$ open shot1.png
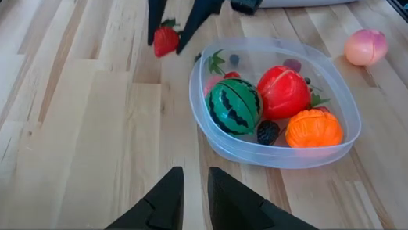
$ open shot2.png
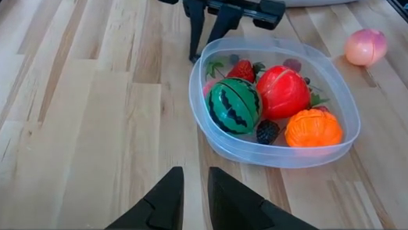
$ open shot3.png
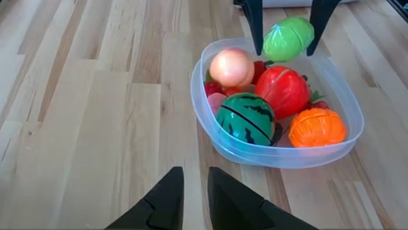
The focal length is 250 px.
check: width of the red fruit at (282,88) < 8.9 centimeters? Yes.
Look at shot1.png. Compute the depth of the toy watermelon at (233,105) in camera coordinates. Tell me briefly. Roughly 23.9 centimeters.
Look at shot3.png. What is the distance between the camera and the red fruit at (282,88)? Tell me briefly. Somewhere near 25.6 centimeters.
